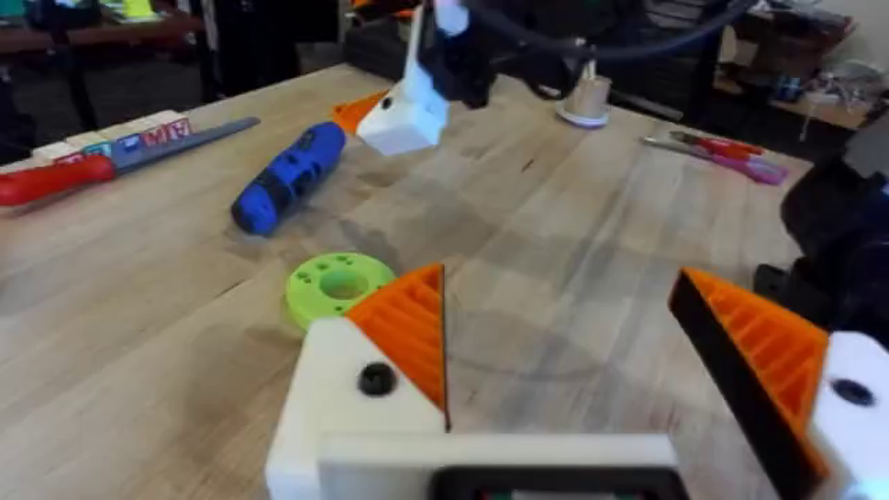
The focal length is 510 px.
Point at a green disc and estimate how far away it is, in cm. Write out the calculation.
Location: (335, 278)
Opposite edges: (287, 306), (378, 261)
Span in pixels = √((378 − 287)² + (306 − 261)²) = 102 px
Real span ≈ 8.4 cm
Depth = focal length × real span / span in pixels = 510 × 8.4 / 102 = 42.0 cm
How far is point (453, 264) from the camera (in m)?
0.469
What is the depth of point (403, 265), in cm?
45.8
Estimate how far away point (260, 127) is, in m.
0.658
